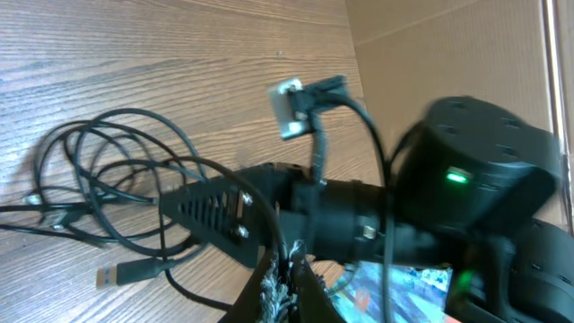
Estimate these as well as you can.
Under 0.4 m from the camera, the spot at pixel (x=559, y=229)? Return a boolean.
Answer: True
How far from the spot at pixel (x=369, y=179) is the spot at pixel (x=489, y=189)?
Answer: 0.755 m.
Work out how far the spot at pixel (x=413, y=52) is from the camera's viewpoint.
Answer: 0.764 m.
